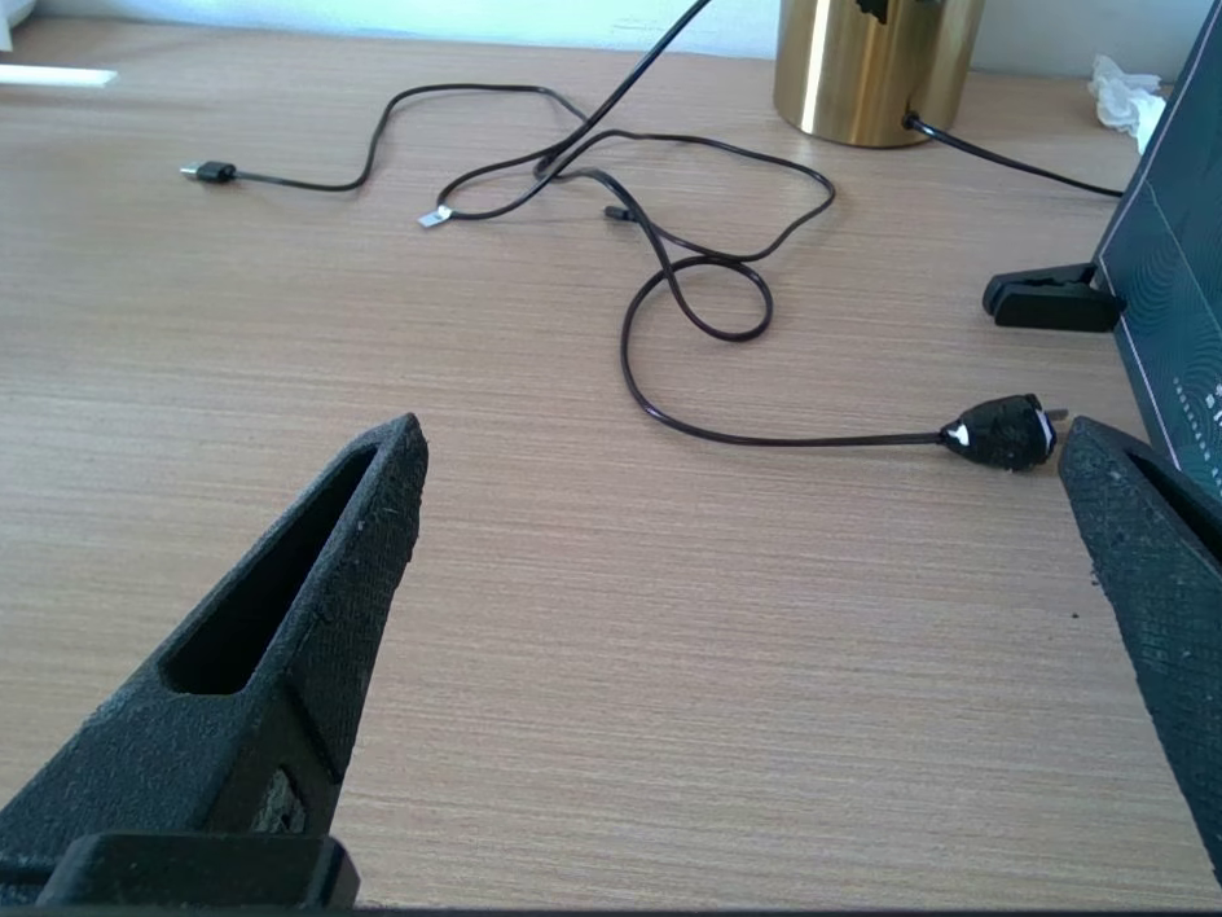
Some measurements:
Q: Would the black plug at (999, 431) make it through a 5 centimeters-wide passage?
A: Yep.
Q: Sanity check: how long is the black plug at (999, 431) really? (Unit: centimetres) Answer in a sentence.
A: Along its longest axis, the black plug at (999, 431) measures 4.3 centimeters.
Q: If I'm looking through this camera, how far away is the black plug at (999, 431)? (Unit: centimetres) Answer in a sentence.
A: From the lens, the black plug at (999, 431) is about 32.7 centimeters away.
